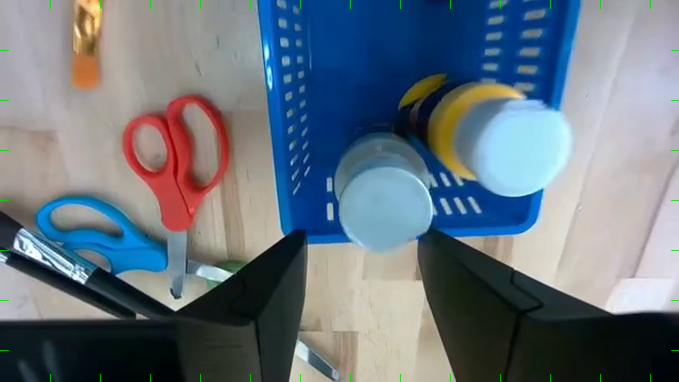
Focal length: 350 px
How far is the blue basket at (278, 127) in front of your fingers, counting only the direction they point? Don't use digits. Four centimetres.
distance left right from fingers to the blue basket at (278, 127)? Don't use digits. Three centimetres left.
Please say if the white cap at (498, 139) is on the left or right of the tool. Right.
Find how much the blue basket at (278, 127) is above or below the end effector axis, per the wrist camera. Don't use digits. Three centimetres up.
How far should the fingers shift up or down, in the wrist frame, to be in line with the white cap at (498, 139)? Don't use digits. Three centimetres up.
